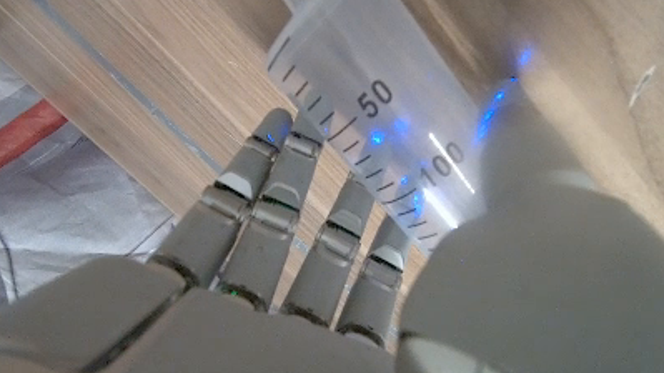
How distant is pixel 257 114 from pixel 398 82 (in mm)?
150

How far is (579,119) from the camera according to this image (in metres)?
0.130

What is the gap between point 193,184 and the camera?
406mm

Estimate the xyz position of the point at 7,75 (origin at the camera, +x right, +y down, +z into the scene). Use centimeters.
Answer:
(-44.1, -13.6, 51.4)

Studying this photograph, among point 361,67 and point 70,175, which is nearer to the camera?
point 361,67

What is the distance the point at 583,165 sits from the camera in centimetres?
14.0

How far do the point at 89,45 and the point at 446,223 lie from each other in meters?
0.329

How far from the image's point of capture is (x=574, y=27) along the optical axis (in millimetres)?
114

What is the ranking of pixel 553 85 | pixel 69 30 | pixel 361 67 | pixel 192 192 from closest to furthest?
pixel 361 67 < pixel 553 85 < pixel 69 30 < pixel 192 192

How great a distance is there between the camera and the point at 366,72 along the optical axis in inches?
4.17

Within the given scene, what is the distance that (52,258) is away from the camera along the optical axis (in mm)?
475

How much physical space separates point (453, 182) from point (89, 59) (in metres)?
0.348

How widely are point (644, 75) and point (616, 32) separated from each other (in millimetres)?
15

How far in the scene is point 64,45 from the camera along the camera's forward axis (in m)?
0.348

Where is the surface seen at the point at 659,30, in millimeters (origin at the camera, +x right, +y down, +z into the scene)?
(87, -38, 104)

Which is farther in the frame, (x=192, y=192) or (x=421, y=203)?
(x=192, y=192)

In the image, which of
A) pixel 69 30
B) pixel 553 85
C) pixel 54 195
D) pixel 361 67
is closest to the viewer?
pixel 361 67

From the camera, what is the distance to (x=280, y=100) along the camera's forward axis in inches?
8.56

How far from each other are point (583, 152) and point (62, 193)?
0.590 metres

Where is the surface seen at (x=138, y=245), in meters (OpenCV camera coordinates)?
(-0.276, 0.079, 0.522)

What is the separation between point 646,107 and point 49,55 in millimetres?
480

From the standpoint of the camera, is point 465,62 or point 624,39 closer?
point 624,39

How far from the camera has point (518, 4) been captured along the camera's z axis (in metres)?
0.119
